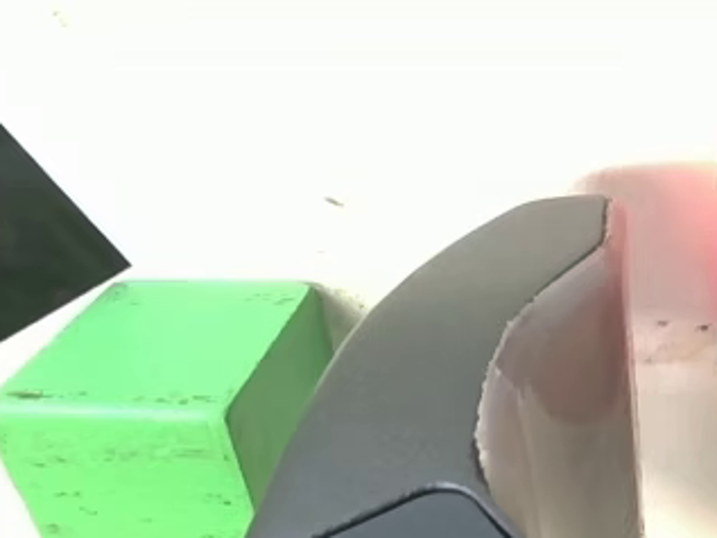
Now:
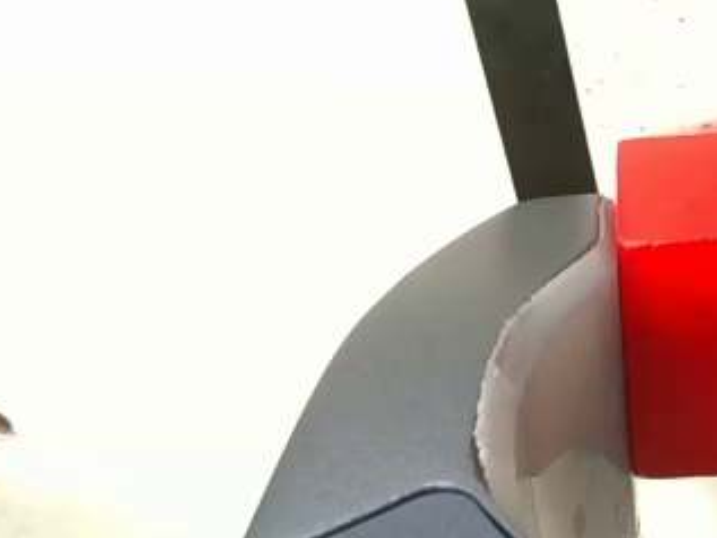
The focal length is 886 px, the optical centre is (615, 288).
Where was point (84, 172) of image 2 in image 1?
out of view
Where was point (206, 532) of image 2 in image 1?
out of view
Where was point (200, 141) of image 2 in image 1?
out of view
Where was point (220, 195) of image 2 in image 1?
out of view
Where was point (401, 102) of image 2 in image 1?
out of view
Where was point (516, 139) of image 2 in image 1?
out of view
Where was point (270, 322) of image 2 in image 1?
out of view
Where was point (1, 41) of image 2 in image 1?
out of view
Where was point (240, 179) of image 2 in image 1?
out of view
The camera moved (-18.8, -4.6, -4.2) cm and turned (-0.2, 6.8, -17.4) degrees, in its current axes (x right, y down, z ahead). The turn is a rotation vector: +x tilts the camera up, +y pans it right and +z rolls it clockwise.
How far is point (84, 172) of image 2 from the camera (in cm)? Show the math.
Match in image 1: out of view, so can't triangulate
Depth ≈ 20.2 cm
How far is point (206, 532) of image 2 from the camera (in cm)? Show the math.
Match in image 1: out of view, so can't triangulate
Depth ≈ 25.8 cm
